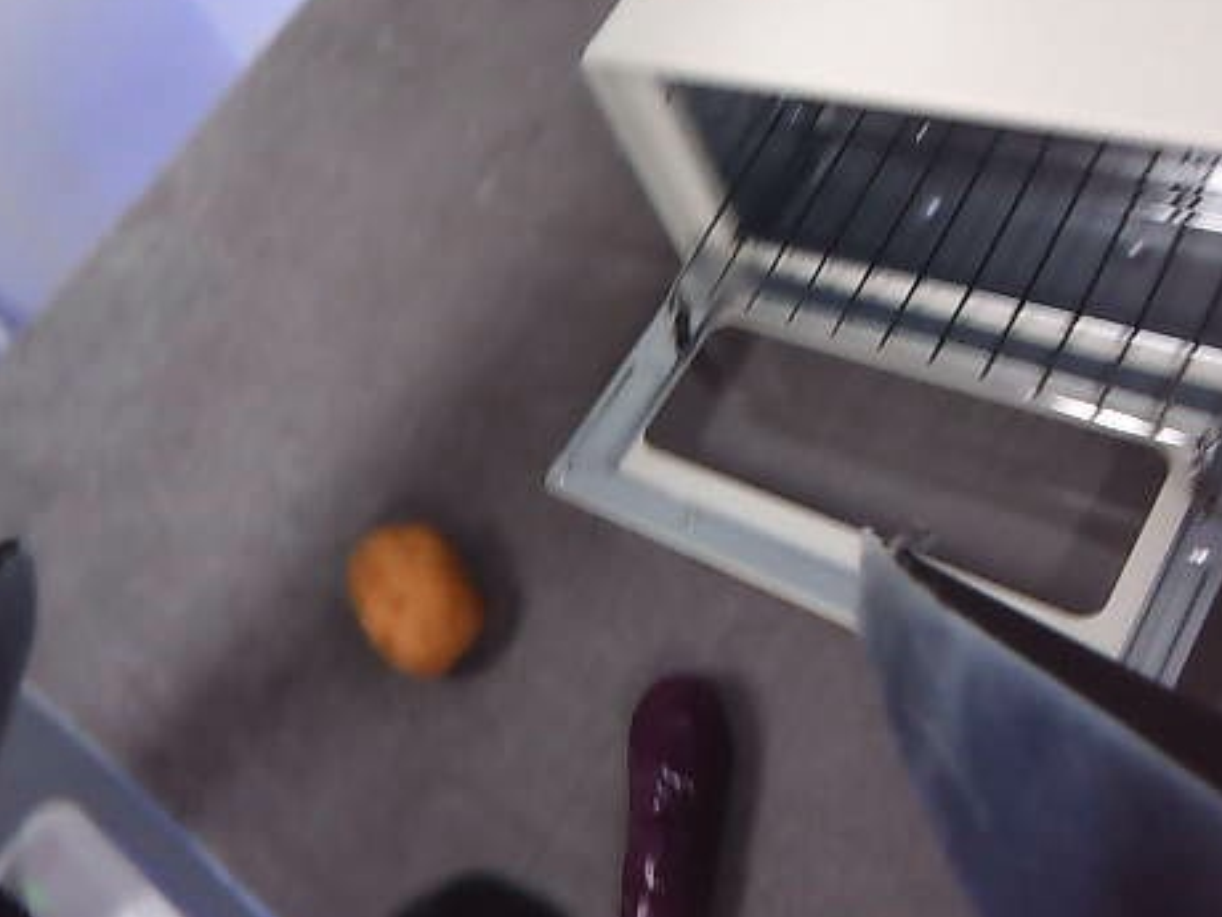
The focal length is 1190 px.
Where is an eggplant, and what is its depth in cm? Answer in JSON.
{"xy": [681, 734], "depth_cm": 53.4}
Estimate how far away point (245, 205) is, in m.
0.95
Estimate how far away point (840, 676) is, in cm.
55.0
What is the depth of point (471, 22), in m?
0.96
